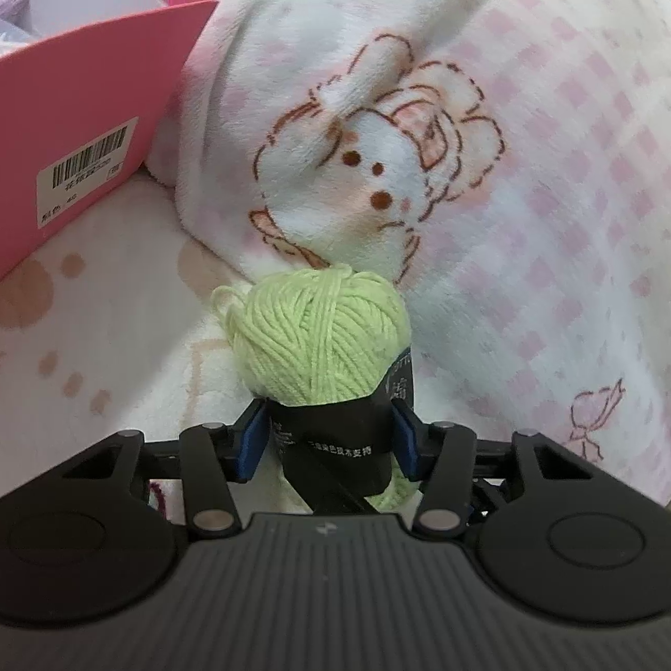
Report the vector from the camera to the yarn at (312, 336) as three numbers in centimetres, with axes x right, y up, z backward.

(-0.4, -0.5, -12.6)

